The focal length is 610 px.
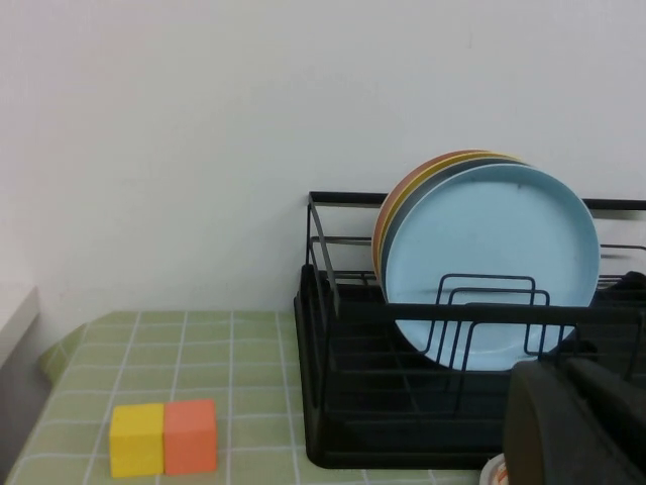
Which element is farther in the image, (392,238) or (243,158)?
(243,158)

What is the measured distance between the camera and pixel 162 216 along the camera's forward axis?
68.4cm

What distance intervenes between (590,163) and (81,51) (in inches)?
22.18

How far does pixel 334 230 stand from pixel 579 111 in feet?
0.990

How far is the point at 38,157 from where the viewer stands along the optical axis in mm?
644

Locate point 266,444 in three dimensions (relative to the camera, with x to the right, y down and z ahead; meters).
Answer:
(-0.043, 0.160, 0.505)

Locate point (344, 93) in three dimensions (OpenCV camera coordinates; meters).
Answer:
(0.027, -0.167, 0.646)

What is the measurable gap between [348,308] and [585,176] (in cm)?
42.3

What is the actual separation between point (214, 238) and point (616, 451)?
64.1cm

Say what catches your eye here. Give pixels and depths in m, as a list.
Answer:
- plate (490, 254): 0.578 m
- rack (343, 405): 0.501 m

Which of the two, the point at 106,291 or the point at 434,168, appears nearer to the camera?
the point at 434,168

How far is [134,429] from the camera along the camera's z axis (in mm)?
451

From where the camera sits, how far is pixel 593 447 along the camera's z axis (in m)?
0.081

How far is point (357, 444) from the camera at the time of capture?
1.558 feet

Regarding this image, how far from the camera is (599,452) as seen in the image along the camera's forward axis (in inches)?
3.15

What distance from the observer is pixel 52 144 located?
2.101 feet

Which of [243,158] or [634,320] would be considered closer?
[634,320]

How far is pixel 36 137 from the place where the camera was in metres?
0.636
